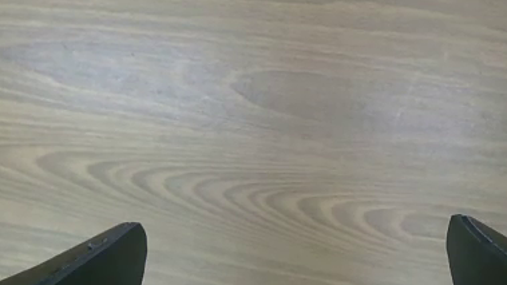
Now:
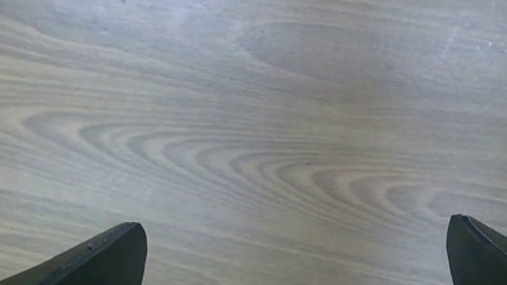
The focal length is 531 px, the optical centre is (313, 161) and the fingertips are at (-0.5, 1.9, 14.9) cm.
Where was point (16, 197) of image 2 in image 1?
[25, 230]
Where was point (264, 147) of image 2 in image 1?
[255, 178]
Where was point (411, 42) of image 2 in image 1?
[380, 85]
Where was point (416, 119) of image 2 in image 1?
[387, 150]
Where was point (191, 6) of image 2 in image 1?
[192, 57]
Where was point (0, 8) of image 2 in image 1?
[22, 62]
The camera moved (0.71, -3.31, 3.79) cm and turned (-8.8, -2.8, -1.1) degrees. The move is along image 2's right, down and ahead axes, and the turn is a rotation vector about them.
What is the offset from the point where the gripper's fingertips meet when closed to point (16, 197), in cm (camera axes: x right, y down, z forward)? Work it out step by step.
In image 1: (25, 230)
Lens distortion: small
Corrected for the turn = (25, 230) rotated by (8.8, 2.8, 1.1) degrees = (59, 142)
Disparity in y = 142 - 197 = -55 px
Pixels from centre = 142 - 161 = -19 px
Depth = (focal length * move down - pixels from centre * move ahead) / disparity = (531 * (-3.31) - (-19) * 3.79) / (-55) = (-1757.61 - (-72.01)) / (-55) = -1685.6 / (-55) = 30.6 cm
Right of the camera = (x - centre x) * depth / focal length = (16 - 313) * 30.6 / 531 = -17.1 cm
Down from the camera = (y - centre y) * depth / focal length = (197 - 161) * 30.6 / 531 = 2.1 cm
From the fingertips = (right, down, depth) - fingertips = (-17.1, 2.1, 30.6) - (-0.5, 1.9, 14.9) = (-16.6, 0.2, 15.7) cm
Between the fingers? no
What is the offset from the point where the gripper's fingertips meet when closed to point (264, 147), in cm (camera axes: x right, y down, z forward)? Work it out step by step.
In image 1: (255, 178)
Lens distortion: small
Corrected for the turn = (255, 178) rotated by (8.8, 2.8, 1.1) degrees = (281, 95)
Disparity in y = 95 - 147 = -52 px
Pixels from centre = 95 - 161 = -66 px
Depth = (focal length * move down - pixels from centre * move ahead) / disparity = (531 * (-3.31) - (-66) * 3.79) / (-52) = (-1757.61 - (-250.14)) / (-52) = -1507.47 / (-52) = 29.0 cm
Right of the camera = (x - centre x) * depth / focal length = (264 - 313) * 29.0 / 531 = -2.7 cm
Down from the camera = (y - centre y) * depth / focal length = (147 - 161) * 29.0 / 531 = -0.8 cm
From the fingertips = (right, down, depth) - fingertips = (-2.7, -0.8, 29.0) - (-0.5, 1.9, 14.9) = (-2.2, -2.7, 14.1) cm
Between the fingers? no
